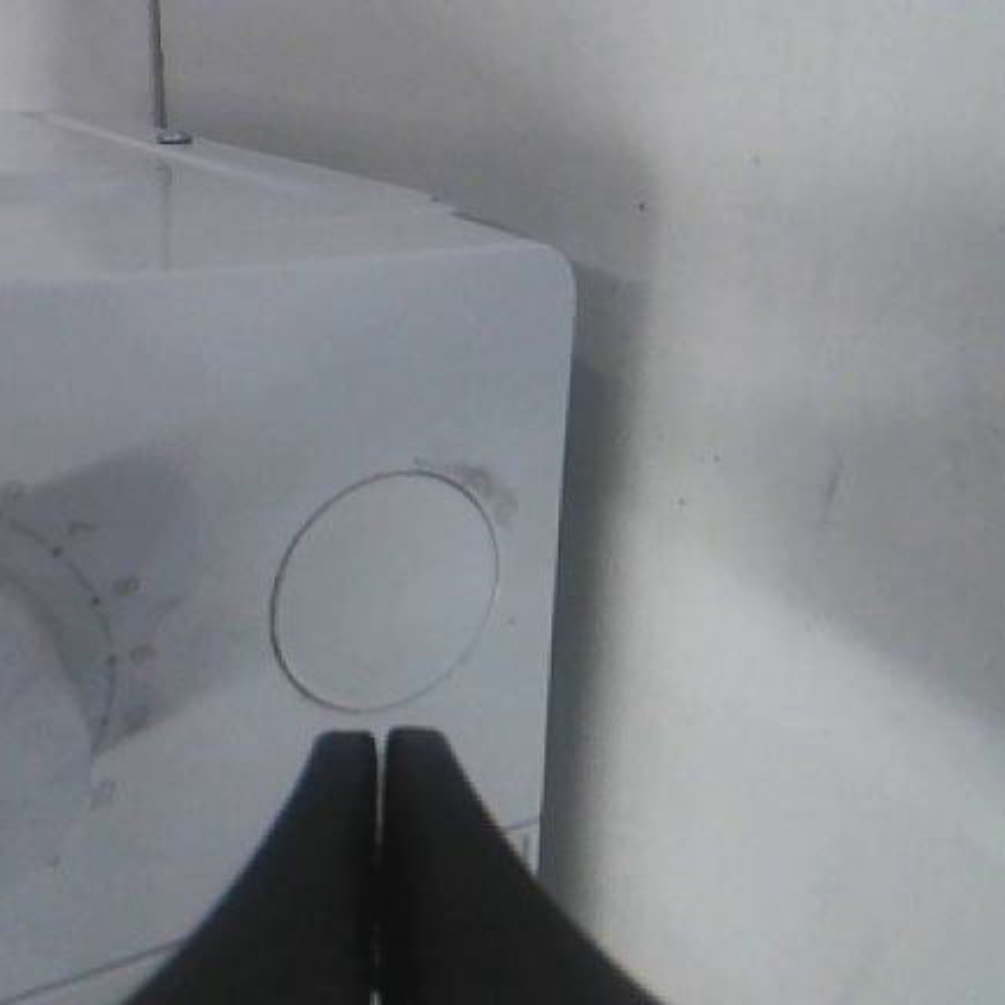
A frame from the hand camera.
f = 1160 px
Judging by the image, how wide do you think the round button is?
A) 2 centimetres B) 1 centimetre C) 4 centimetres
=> C)
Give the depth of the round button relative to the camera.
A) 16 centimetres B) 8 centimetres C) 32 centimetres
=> A)
